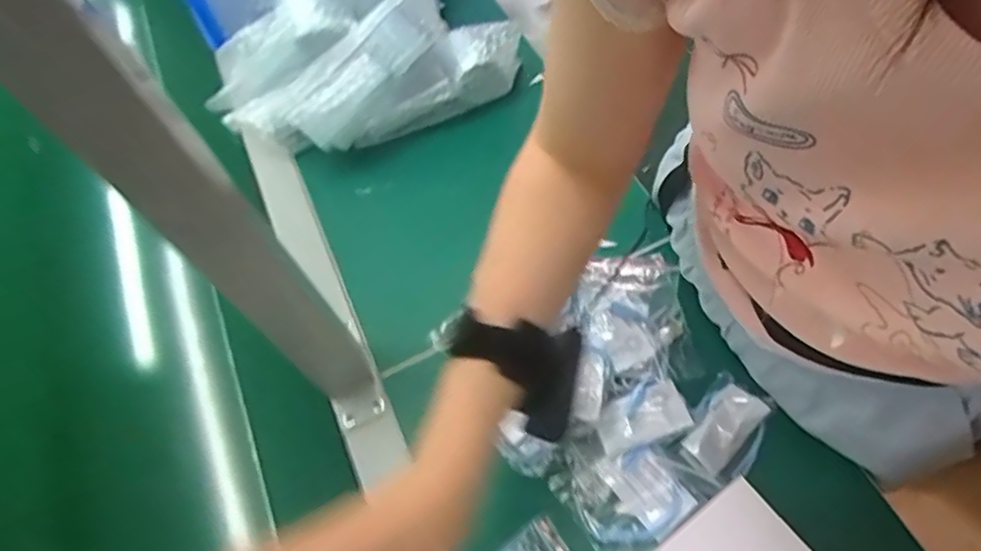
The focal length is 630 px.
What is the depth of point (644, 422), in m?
0.474
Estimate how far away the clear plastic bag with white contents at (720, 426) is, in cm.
47.7
